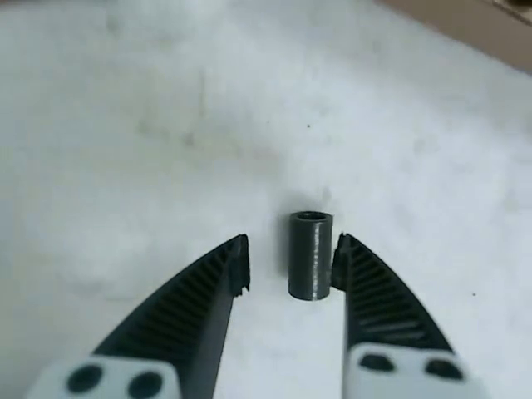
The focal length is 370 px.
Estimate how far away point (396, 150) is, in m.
0.16
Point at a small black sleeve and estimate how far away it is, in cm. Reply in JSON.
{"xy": [310, 257], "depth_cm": 15.0}
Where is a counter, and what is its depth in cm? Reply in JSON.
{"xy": [166, 125], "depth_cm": 15.9}
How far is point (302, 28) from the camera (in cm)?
15.4
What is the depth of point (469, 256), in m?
0.17
